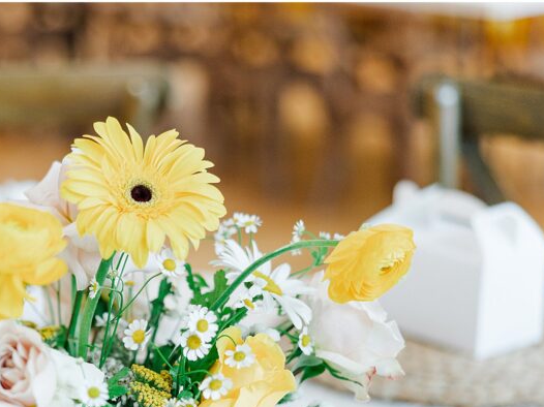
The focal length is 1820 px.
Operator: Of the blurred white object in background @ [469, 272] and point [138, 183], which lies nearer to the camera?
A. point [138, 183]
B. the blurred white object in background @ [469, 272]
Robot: A. point [138, 183]
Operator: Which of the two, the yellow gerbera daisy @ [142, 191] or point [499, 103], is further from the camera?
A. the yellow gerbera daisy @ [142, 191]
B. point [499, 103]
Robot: B. point [499, 103]
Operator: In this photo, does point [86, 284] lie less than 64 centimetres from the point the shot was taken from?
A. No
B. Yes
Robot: A. No
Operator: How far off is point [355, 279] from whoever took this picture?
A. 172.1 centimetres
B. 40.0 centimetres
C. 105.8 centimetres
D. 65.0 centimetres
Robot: C. 105.8 centimetres
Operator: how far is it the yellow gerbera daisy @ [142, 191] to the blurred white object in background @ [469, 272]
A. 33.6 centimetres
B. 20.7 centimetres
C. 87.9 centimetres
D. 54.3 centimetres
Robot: D. 54.3 centimetres
